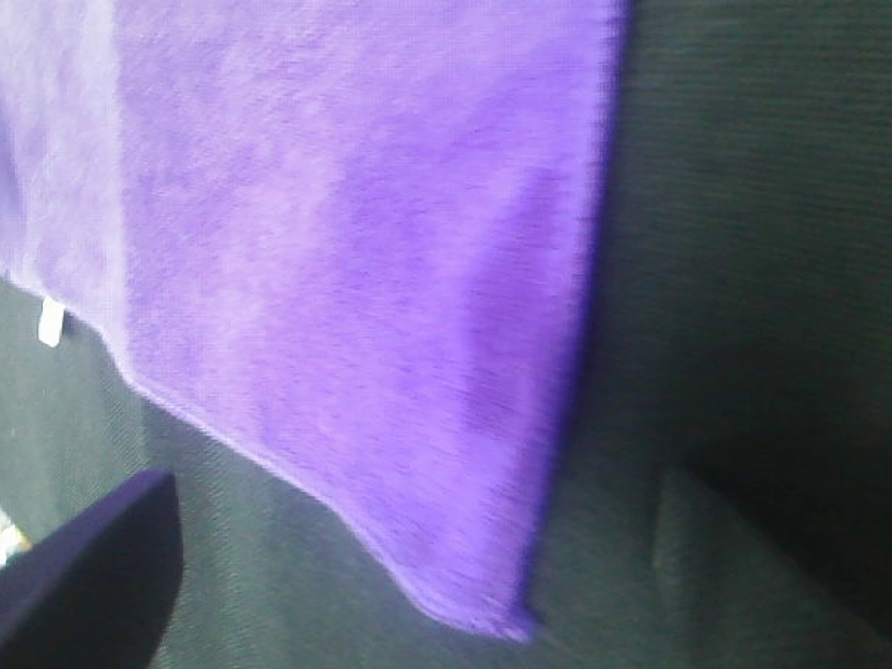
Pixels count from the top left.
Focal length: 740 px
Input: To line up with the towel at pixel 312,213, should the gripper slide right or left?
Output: left
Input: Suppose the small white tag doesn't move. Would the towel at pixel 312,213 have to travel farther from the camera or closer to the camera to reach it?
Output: farther
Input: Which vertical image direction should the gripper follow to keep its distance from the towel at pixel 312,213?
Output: down
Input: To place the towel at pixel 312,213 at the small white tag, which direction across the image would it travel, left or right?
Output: left
